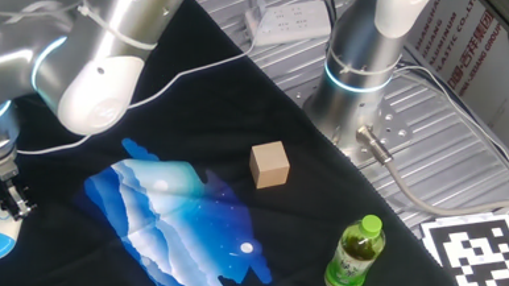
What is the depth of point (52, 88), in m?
0.72
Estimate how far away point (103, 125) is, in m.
0.76
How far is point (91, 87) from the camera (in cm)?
70.4
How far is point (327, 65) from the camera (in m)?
1.10
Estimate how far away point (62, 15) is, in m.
0.76
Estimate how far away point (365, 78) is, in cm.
106.0
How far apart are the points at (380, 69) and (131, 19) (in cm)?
53.7
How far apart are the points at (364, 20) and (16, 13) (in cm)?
53.8
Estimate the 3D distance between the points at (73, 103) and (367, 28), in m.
0.52
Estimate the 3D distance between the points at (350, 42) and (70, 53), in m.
0.51
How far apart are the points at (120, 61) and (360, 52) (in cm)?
48.7
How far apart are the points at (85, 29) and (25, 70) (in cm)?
9.8
